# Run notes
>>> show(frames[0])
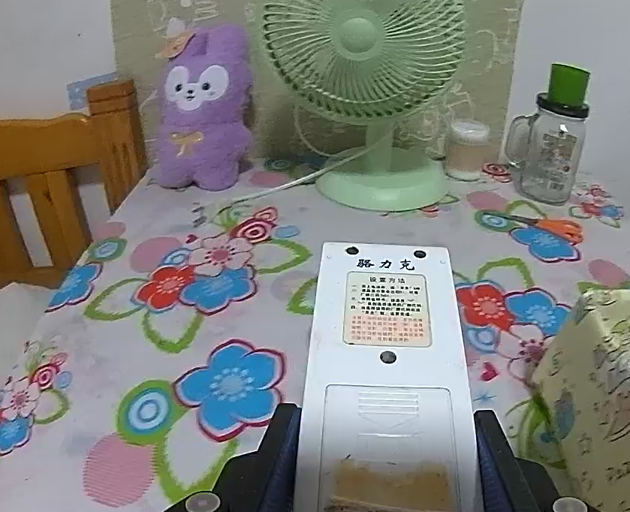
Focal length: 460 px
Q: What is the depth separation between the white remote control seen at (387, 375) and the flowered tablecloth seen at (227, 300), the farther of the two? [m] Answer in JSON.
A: {"value_m": 0.300}
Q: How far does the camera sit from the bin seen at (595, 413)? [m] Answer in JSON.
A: {"value_m": 0.214}
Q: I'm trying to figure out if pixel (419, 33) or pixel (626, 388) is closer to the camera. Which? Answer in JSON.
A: {"value": "pixel (626, 388)"}
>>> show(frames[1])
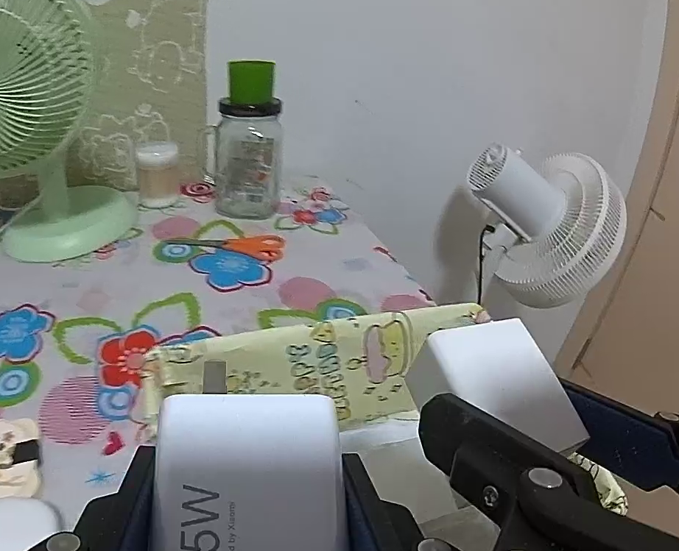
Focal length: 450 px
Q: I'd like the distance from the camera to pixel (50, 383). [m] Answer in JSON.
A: {"value_m": 0.283}
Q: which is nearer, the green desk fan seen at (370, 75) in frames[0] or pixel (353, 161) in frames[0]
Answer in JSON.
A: {"value": "green desk fan seen at (370, 75) in frames[0]"}
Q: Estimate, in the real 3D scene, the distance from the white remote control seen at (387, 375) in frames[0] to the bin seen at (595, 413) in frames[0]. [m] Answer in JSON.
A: {"value_m": 0.181}
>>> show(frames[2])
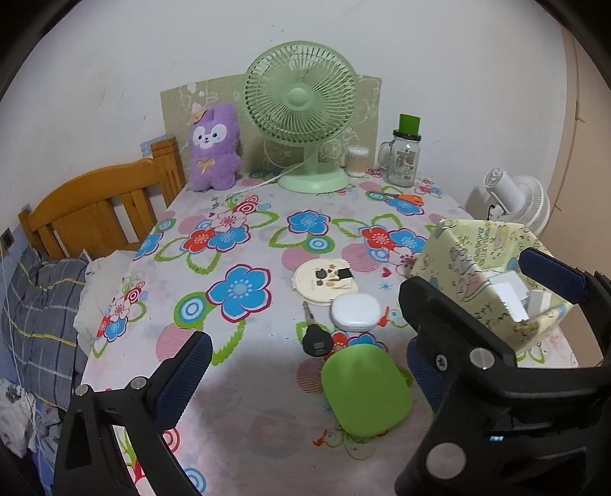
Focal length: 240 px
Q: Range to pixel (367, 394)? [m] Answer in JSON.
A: {"value_m": 0.184}
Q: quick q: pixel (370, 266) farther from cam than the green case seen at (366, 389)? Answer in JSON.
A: {"value": true}
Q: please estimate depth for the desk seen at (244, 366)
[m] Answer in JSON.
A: {"value_m": 0.212}
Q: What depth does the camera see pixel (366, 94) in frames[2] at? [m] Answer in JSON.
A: {"value_m": 0.496}
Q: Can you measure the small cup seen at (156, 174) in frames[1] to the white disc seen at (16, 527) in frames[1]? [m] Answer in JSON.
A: {"value_m": 0.443}
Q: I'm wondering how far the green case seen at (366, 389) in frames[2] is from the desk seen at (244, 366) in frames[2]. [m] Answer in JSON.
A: {"value_m": 0.118}
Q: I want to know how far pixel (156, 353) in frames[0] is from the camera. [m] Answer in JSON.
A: {"value_m": 0.359}
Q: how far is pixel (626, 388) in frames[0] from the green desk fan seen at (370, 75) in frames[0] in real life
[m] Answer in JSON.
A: {"value_m": 0.358}
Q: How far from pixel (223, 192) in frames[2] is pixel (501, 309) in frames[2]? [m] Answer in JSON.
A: {"value_m": 0.557}
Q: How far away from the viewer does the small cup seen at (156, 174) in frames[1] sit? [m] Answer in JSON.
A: {"value_m": 0.521}
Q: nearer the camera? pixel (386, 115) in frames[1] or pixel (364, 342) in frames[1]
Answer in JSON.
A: {"value": "pixel (364, 342) in frames[1]"}
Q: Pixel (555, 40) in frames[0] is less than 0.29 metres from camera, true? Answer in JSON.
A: {"value": false}
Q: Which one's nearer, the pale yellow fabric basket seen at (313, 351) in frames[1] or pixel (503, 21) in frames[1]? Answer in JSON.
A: {"value": "pale yellow fabric basket seen at (313, 351) in frames[1]"}
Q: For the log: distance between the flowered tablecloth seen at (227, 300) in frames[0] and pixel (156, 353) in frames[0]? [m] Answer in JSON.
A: {"value_m": 0.085}
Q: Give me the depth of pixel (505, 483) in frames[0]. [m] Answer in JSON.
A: {"value_m": 0.077}
